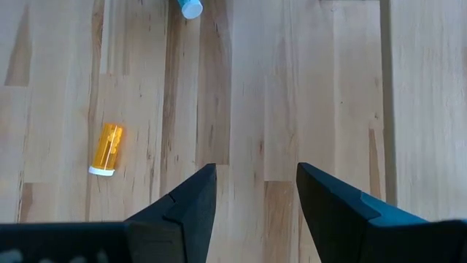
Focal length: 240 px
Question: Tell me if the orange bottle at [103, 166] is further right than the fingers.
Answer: no

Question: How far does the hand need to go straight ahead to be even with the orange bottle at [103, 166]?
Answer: around 6.1 in

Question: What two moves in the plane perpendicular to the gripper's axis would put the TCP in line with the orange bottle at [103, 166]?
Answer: 6.8 in left and 3.3 in down

